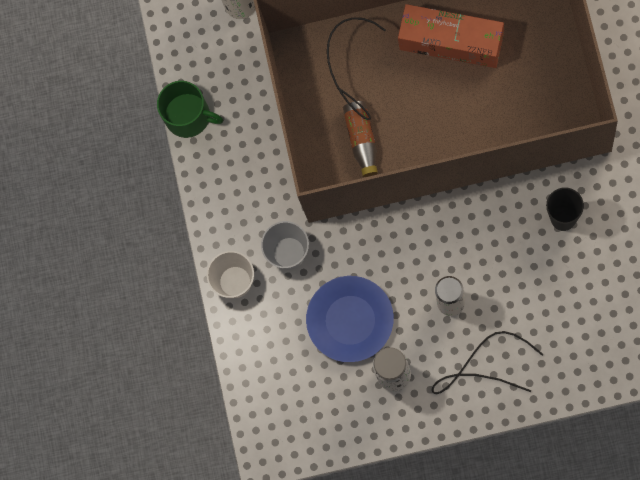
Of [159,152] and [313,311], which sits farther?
[159,152]

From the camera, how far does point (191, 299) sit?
183.25 inches

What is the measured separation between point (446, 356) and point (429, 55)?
59.6 cm

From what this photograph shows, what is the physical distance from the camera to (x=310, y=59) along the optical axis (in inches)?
158.77

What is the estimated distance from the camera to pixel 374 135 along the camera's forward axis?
3.988 meters

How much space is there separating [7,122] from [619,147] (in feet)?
5.108

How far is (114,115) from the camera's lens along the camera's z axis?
15.631ft

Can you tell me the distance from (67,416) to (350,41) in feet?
3.835

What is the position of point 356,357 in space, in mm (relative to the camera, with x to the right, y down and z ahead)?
(69, 223, 3883)

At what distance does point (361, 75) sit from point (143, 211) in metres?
0.885

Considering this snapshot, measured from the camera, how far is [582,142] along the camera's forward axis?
150.55 inches

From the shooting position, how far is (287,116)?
4007mm

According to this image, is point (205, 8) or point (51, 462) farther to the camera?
point (51, 462)

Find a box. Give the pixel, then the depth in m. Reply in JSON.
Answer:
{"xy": [451, 36], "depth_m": 3.938}

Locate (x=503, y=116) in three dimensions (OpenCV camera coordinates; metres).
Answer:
(0.356, -0.240, 3.973)

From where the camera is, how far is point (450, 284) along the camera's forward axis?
12.397ft

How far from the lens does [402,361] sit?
374.6 centimetres

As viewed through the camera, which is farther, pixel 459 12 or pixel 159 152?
pixel 159 152
